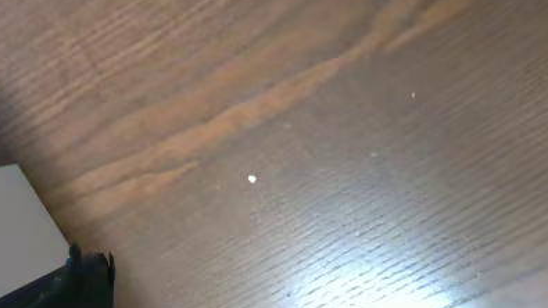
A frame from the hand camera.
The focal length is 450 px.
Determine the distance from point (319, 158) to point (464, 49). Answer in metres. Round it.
Around 0.11 metres.

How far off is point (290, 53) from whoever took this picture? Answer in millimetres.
Around 281 millimetres.

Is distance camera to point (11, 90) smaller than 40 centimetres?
Yes.

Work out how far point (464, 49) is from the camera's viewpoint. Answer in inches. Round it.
Around 10 inches.

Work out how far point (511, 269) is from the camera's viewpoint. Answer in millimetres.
Around 266 millimetres.

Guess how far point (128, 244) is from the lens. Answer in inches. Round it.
Around 13 inches.

